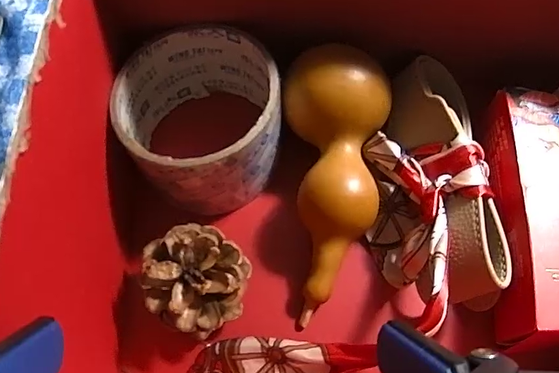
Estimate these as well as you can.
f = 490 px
- Measuring sideways from the red cardboard box at pixel (509, 5), which edge of the frame, right or left, could a ruler reach in the shortest distance?
- right
- If someone blew on the red cardboard box at pixel (509, 5) from the side facing the middle of the photo, which way would it drift in the image, right or left?
- right
